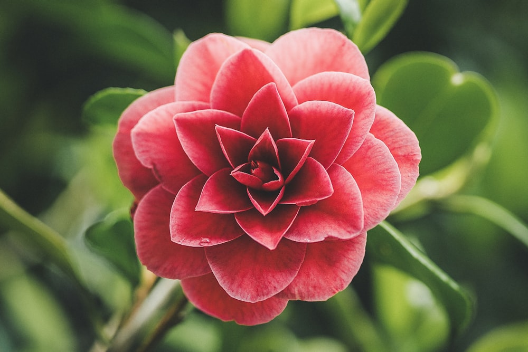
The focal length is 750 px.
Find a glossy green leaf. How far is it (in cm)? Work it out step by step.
Pixel: (436, 105)
Edge pixels: (390, 60), (475, 142)
Size in the image = √((475 − 390)² + (142 − 60)²) = 118 px
Physical size ≈ 4.0 cm
Depth = focal length × physical size / size in the image = 750 × 4.0 / 118 = 25.4 cm
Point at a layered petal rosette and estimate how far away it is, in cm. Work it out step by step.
Pixel: (263, 172)
Edge pixels: (160, 275), (367, 68)
Size in the image = √((367 − 160)² + (275 − 68)²) = 293 px
Physical size ≈ 7.5 cm
Depth = focal length × physical size / size in the image = 750 × 7.5 / 293 = 19.2 cm
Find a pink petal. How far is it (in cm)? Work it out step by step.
Pixel: (124, 142)
Edge pixels: (127, 188), (147, 93)
Size in the image = √((147 − 127)² + (188 − 93)²) = 97 px
Physical size ≈ 2.6 cm
Depth = focal length × physical size / size in the image = 750 × 2.6 / 97 = 20.1 cm
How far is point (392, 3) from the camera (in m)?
0.22
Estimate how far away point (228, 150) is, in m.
0.19
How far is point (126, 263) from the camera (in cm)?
25.2
